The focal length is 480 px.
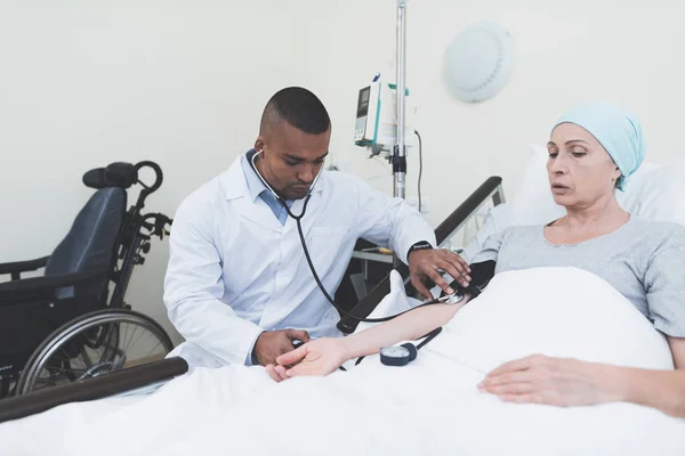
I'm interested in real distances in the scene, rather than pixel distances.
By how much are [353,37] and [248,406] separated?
8.99 feet

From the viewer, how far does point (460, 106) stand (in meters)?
2.40

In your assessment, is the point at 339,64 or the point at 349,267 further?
the point at 339,64

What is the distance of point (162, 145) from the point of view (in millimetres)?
2723

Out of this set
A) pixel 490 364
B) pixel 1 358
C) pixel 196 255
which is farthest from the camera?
pixel 1 358

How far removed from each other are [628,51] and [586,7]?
262 millimetres

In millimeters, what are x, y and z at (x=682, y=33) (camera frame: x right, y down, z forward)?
(1214, -696, 1730)

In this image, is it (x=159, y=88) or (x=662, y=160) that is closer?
(x=662, y=160)

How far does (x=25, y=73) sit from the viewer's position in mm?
2264

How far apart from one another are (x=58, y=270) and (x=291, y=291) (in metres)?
1.25

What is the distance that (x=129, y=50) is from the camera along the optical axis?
2568 mm

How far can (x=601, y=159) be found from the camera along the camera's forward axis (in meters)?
1.07

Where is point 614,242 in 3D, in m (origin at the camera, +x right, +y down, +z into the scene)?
(0.58, 0.03, 1.04)

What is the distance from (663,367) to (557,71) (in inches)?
61.1

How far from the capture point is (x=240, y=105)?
3.07m

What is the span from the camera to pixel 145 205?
8.80ft

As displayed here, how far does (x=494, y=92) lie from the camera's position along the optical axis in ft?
7.34

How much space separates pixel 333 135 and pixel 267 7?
0.94 m

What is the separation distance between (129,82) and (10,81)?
535mm

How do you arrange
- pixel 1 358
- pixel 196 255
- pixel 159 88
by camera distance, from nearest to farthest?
1. pixel 196 255
2. pixel 1 358
3. pixel 159 88

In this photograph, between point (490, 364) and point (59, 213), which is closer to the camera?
point (490, 364)

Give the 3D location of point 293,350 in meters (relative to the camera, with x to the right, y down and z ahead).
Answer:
(-0.10, 0.26, 1.04)

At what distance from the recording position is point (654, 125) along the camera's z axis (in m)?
1.82
